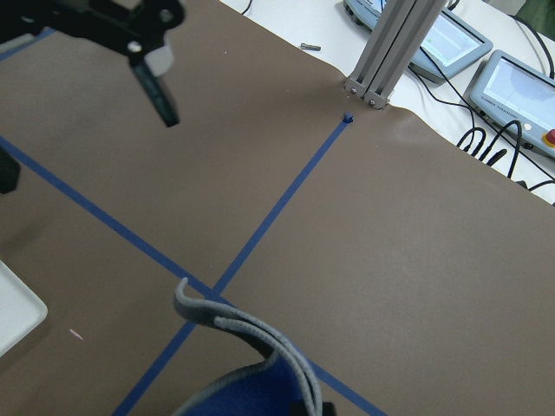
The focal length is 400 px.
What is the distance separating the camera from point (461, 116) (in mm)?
788

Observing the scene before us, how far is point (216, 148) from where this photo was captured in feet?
1.682

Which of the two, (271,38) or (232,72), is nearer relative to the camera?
(232,72)

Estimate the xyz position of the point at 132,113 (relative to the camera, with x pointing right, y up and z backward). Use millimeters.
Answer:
(-186, 120, -512)

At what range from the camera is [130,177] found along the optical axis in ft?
1.529

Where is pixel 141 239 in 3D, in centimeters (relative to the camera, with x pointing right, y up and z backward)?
(-14.7, -3.6, -43.2)

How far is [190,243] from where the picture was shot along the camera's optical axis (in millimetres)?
441

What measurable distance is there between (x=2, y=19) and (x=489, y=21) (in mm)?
1082

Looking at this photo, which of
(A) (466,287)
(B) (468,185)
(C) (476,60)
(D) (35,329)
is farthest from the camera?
(C) (476,60)

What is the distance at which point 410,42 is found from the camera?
20.32 inches

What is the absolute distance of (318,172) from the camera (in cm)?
52.9

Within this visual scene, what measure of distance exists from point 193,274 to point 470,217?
37.6cm

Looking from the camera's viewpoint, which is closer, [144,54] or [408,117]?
[144,54]

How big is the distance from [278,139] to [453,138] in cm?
39.3

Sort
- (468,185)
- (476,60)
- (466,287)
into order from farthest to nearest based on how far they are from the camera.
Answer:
1. (476,60)
2. (468,185)
3. (466,287)

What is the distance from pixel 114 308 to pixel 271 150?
0.270 metres

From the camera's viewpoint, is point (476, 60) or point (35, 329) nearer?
point (35, 329)

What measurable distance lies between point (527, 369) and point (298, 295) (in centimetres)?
27.4

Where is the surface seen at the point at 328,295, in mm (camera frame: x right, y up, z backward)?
(56, -99, -445)

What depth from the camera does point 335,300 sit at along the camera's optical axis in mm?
444

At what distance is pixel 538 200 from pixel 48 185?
2.141ft

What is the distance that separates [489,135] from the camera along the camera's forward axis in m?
0.774

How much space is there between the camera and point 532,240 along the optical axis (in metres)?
0.547
